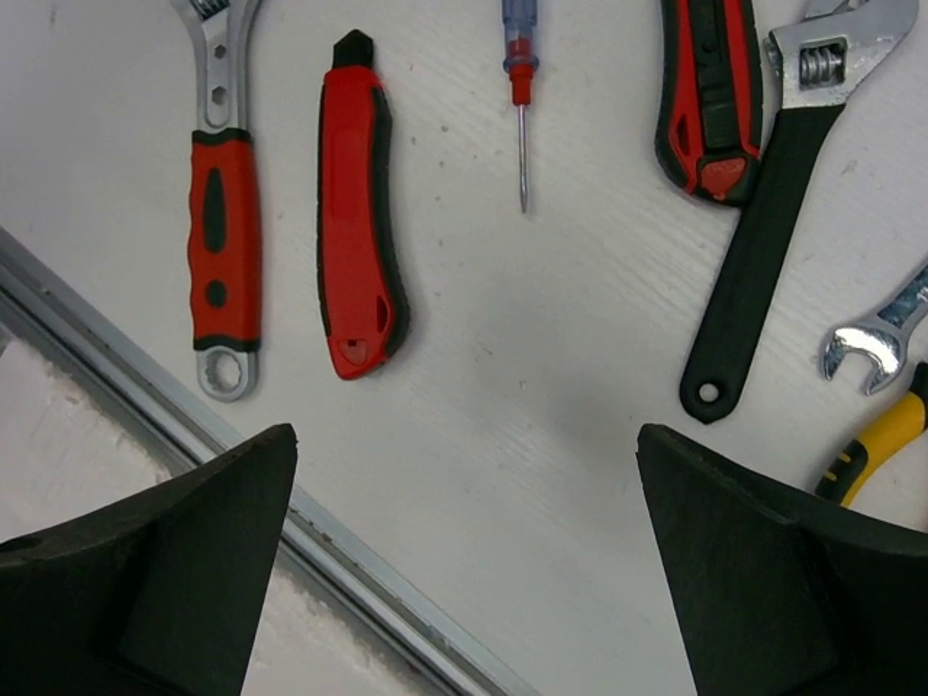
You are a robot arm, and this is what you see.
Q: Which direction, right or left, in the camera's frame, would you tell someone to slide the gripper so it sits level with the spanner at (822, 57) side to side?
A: Right.
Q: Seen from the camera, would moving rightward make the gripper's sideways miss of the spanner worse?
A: No.
